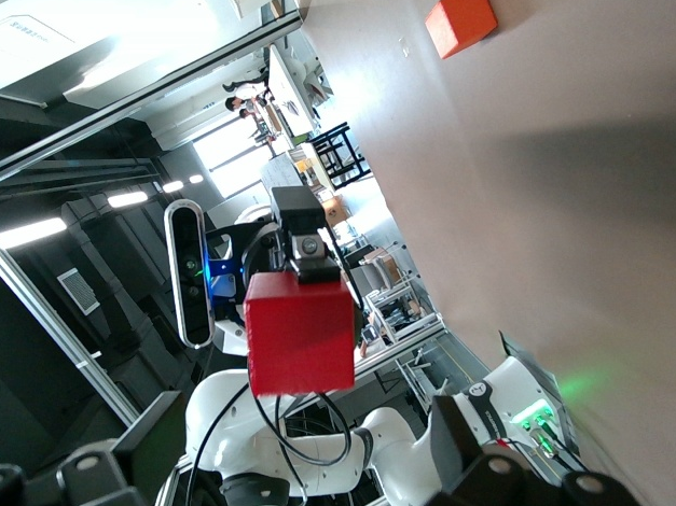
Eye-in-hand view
What distance is the spot at 285,264 from the camera at? Report lengths in inches. Round it. Leave out the unit. 12
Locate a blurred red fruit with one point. not found
Give me the depth of the block @ 300,332. Report lengths in inches. Round it. Leave out the unit. 10
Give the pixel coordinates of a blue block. no blue block in view
For this image, determine the depth of the spot at 520,48. Report lengths in inches. Round it. Leave out the unit. 17
